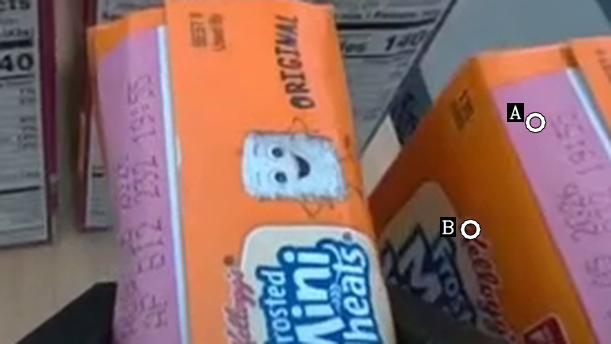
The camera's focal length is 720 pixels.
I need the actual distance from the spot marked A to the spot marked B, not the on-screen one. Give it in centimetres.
2.1 cm
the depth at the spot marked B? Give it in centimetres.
13.4 cm
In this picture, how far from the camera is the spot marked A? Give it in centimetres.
12.7 cm
